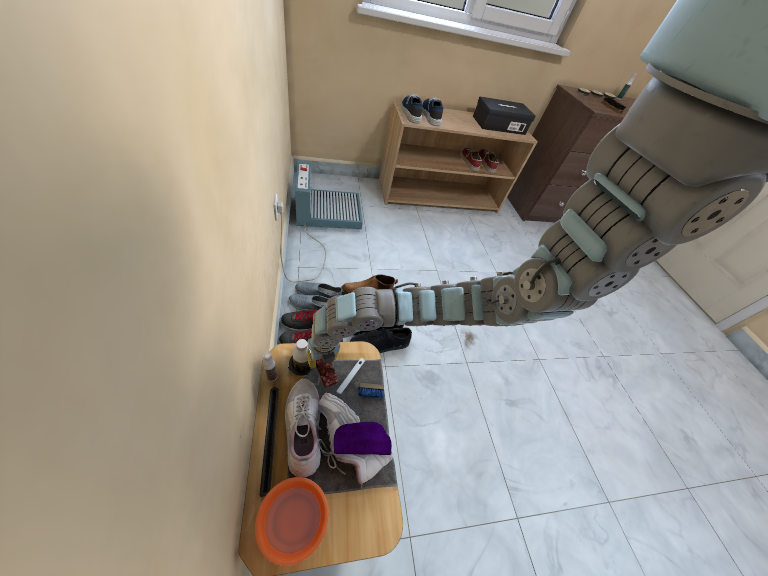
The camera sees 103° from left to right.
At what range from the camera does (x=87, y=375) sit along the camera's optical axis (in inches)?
9.48

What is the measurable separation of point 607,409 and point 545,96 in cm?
198.7

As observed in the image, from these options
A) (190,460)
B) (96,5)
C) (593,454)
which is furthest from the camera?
(593,454)

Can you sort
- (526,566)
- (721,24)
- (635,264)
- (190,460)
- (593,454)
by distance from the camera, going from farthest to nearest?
(593,454) > (526,566) > (190,460) > (635,264) > (721,24)

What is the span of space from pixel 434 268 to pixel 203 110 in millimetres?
1496

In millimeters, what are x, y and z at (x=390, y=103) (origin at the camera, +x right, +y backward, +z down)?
(42, -1992, -1201)

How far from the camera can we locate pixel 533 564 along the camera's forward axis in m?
1.013

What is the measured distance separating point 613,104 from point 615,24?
1.524ft

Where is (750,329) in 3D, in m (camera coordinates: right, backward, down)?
(2.178, -1.818, 0.247)

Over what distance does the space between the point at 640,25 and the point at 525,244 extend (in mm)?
1420

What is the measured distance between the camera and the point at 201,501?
490 millimetres

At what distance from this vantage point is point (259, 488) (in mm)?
796

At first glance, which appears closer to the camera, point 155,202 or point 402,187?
point 155,202

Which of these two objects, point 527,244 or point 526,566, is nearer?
point 526,566

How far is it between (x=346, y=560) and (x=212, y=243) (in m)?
0.789

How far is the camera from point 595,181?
0.411m

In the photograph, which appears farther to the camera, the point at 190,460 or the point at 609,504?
the point at 609,504

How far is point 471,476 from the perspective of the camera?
1150mm

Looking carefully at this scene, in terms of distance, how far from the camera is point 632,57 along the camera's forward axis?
6.466 feet

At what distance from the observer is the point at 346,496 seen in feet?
2.684

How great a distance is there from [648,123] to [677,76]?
0.044 m

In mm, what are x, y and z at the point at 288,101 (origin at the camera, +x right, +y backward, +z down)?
(-592, -1898, -1157)

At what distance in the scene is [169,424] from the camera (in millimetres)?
379
